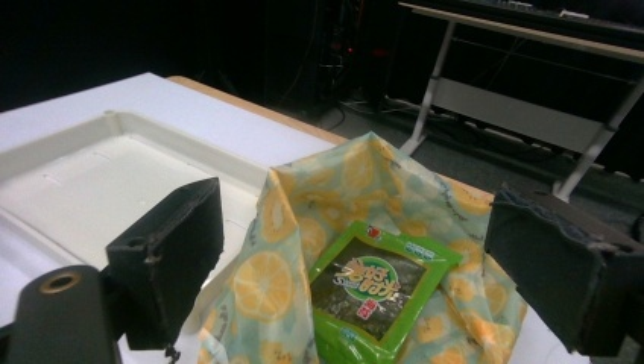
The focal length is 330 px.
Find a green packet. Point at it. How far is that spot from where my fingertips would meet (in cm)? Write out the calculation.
Where the fingertips would meet: pixel (347, 200), depth ≈ 11.2 cm
Green packet: pixel (378, 270), depth ≈ 31.0 cm
Forward = object depth - fingertip depth = 31.0 - 11.2 = 19.8 cm
Right of the fingertips ≈ 4.5 cm
Down from the fingertips ≈ 7.7 cm
Straight-line distance = sqrt(forward^2 + right^2 + down^2) = sqrt(19.8^2 + 4.5^2 + 7.7^2) = 21.7 cm
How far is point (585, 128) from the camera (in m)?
1.474
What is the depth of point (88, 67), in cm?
115.0
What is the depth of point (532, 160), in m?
1.942
